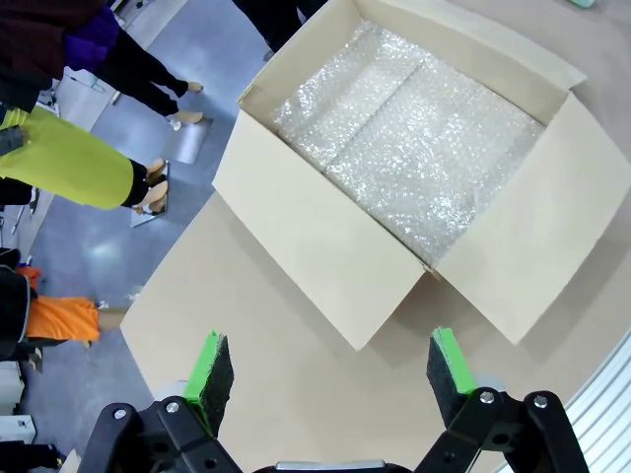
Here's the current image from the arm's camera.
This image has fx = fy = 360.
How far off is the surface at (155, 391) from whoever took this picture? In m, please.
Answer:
0.582 metres
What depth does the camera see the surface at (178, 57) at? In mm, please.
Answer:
2401 millimetres
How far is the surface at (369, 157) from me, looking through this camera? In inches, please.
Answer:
18.7 inches
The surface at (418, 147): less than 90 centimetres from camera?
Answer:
yes
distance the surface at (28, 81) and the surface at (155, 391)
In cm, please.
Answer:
143.4 centimetres
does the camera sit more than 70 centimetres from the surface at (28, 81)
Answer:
yes
